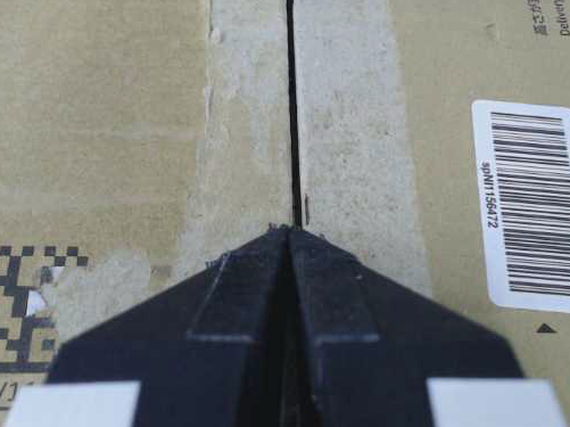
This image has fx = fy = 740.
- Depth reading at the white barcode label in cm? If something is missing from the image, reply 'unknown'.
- 17.9cm
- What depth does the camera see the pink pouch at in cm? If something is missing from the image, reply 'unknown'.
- unknown
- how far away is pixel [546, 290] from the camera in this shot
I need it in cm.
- 16.8cm
